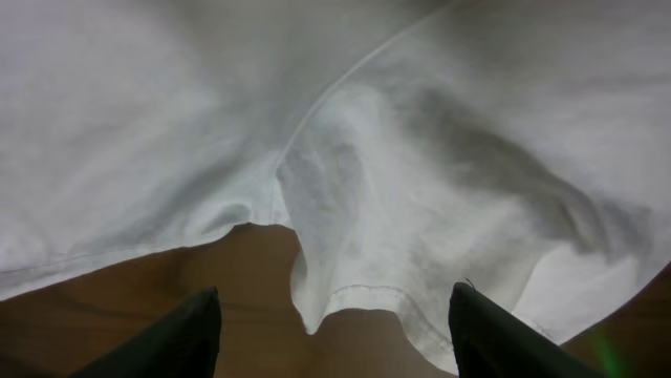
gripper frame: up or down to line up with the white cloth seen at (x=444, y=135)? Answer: up
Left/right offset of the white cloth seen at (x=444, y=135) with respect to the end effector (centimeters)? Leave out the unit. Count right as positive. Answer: 3.8
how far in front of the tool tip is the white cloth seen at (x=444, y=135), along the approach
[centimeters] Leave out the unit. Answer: 4.3
